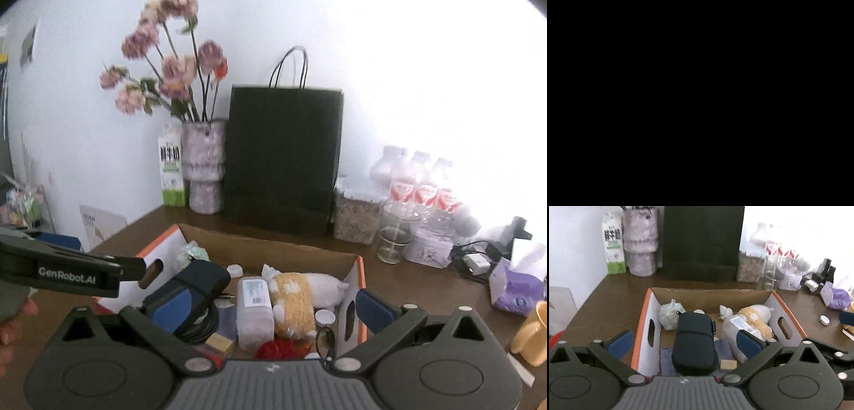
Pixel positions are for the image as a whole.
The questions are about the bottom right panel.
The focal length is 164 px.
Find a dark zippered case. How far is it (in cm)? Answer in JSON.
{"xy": [695, 345], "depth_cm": 26.3}
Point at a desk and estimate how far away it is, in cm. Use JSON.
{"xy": [609, 302], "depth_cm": 44.5}
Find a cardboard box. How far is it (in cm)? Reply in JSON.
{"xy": [785, 313], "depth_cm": 33.6}
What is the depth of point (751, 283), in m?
0.577
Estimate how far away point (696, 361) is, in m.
0.236
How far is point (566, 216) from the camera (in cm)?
54.8
